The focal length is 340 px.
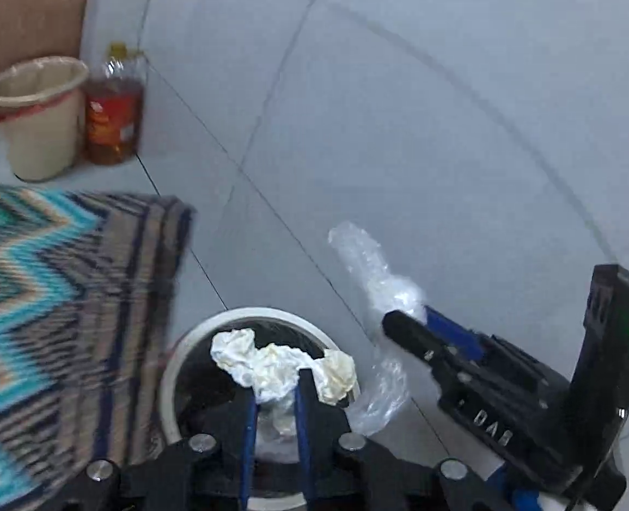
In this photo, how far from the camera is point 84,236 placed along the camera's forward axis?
13.9cm

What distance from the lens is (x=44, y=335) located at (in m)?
0.107

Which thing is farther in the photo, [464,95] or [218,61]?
[218,61]

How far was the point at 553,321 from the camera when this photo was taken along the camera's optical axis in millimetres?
250

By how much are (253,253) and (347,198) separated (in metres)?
0.241

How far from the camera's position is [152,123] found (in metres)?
0.738

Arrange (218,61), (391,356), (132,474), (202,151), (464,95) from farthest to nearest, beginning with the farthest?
(202,151), (218,61), (464,95), (391,356), (132,474)

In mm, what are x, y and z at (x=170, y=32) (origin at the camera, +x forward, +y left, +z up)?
(568, 295, 505)

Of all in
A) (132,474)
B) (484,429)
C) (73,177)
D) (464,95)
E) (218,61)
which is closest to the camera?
(132,474)

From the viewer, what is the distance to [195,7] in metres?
0.484

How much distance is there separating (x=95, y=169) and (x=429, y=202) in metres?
0.863

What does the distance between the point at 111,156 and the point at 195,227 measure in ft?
1.212

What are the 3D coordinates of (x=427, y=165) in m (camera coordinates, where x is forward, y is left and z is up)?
(0.308, -0.112, 0.089)

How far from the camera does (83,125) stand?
682mm

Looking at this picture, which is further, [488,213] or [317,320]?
[317,320]

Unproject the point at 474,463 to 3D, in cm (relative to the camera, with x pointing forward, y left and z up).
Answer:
(33.9, -22.1, -26.2)

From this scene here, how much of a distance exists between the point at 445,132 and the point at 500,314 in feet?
0.593

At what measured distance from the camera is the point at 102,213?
0.147 meters

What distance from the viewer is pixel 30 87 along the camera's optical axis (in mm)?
560

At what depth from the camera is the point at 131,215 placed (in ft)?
0.484

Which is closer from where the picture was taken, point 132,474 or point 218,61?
point 132,474

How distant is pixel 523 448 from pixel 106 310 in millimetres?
191

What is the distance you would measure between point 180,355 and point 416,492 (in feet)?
1.085
